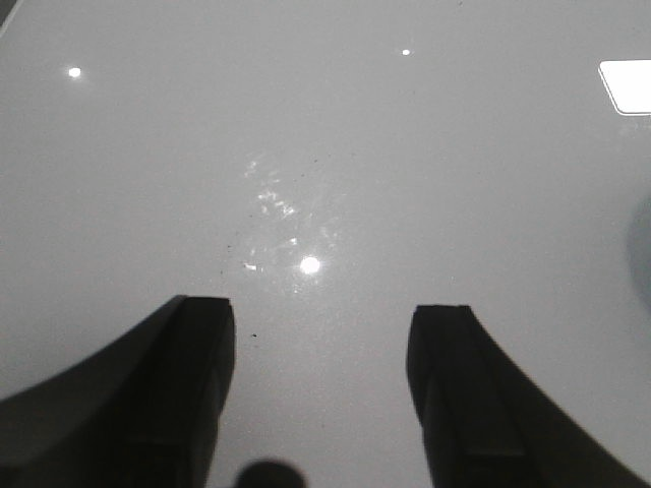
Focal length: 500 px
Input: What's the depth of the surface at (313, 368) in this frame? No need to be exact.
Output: ~30 cm
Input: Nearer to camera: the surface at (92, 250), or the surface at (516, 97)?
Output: the surface at (92, 250)
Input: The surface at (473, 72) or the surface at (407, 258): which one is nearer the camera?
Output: the surface at (407, 258)
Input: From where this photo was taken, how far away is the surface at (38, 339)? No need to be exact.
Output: ~32 cm
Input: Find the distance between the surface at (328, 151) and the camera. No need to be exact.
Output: ~40 cm
